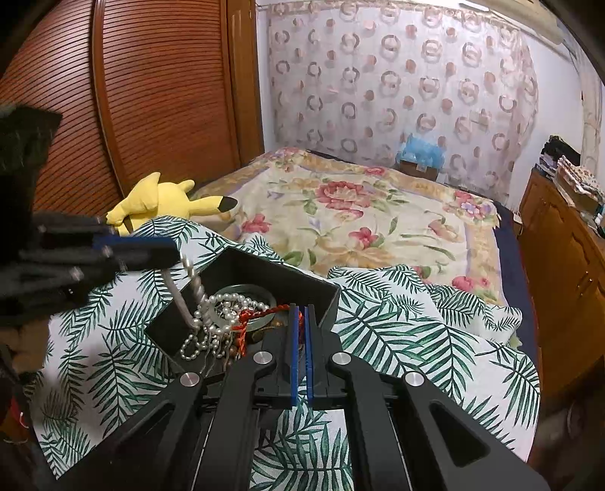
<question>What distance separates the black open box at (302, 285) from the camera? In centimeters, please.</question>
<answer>20.9 centimeters</answer>
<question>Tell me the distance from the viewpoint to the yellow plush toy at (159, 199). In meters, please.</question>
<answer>0.606 meters</answer>
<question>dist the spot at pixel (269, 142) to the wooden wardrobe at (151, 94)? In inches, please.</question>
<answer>65.4 inches</answer>
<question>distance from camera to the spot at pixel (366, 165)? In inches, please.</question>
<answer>74.0 inches</answer>
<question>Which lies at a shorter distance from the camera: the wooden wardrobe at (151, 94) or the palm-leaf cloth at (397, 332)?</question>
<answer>The palm-leaf cloth</answer>
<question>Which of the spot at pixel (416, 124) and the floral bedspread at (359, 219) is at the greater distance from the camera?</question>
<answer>The spot at pixel (416, 124)</answer>
